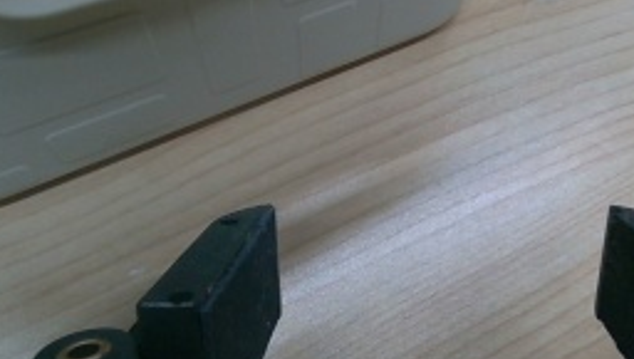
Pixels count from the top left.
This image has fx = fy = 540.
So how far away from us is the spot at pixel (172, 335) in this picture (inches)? That's 2.7 inches.
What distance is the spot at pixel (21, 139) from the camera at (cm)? Roughly 12.2 centimeters.
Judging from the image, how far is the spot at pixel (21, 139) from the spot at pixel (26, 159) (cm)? Around 0.7 centimeters.
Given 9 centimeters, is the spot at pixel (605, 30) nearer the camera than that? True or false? False.
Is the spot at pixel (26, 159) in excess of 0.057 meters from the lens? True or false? True.
